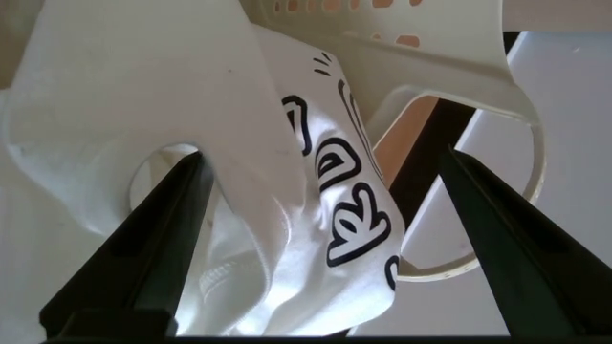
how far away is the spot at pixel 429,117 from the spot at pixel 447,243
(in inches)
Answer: The distance is about 12.4 inches.
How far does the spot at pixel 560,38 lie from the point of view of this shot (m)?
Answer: Depth: 0.630 metres.
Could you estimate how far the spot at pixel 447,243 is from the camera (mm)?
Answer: It's roughly 674 millimetres from the lens.
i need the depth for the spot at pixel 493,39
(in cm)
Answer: About 20.7 centimetres from the camera.
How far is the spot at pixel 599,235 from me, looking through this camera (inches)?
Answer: 19.4 inches.
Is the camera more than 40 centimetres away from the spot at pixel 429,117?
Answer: yes
